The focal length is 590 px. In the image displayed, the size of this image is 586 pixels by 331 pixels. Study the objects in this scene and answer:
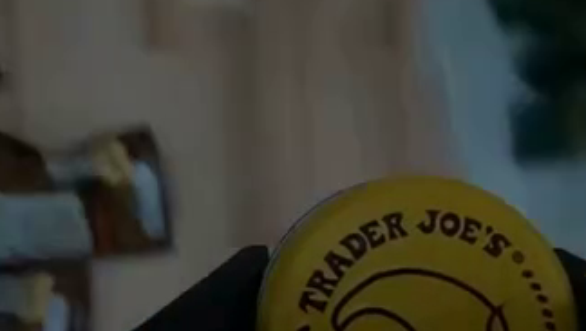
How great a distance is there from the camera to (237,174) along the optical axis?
1.202ft

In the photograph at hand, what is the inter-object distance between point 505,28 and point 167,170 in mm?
238

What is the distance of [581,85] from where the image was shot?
307mm

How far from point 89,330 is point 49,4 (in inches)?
7.56

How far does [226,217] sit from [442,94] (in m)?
0.160

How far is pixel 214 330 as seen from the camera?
0.075 metres

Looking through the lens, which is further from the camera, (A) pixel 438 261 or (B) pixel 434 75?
(B) pixel 434 75

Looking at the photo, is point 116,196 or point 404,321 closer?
point 404,321

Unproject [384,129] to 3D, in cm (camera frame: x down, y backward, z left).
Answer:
(-2.3, -37.9, -6.0)

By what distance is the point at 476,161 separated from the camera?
1.244ft

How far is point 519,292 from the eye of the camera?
0.078 m

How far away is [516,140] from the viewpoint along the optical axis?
1.226 ft

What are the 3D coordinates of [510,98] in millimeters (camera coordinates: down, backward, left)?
(-46, -386, -148)

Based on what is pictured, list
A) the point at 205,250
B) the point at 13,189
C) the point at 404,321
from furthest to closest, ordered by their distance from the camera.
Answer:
the point at 205,250 > the point at 13,189 > the point at 404,321

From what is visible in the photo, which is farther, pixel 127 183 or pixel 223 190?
pixel 223 190

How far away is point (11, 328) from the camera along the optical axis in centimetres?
32.8

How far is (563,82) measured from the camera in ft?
1.148

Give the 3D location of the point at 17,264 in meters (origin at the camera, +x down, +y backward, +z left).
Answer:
(0.055, -0.339, 0.150)

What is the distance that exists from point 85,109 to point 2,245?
0.088 metres

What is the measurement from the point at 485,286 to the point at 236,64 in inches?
12.28

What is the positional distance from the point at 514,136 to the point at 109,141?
250 millimetres

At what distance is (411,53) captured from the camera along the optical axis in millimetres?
386

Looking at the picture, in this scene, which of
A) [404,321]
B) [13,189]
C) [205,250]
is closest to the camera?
[404,321]
